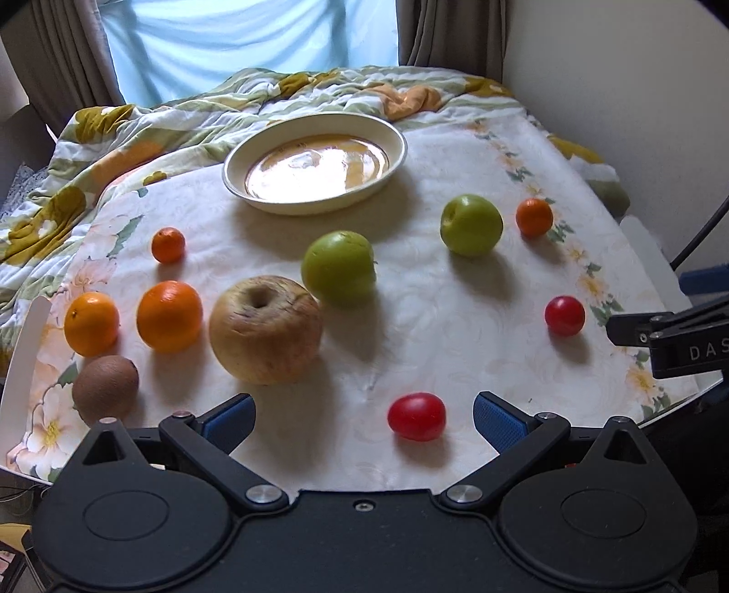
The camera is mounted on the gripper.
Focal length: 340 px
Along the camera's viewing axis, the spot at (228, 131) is 0.758 m out.
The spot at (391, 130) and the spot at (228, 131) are 0.639 m apart.
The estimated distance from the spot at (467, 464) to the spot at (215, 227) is 0.308 m.
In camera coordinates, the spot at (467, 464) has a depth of 0.187 m.
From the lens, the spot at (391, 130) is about 0.345 m away.
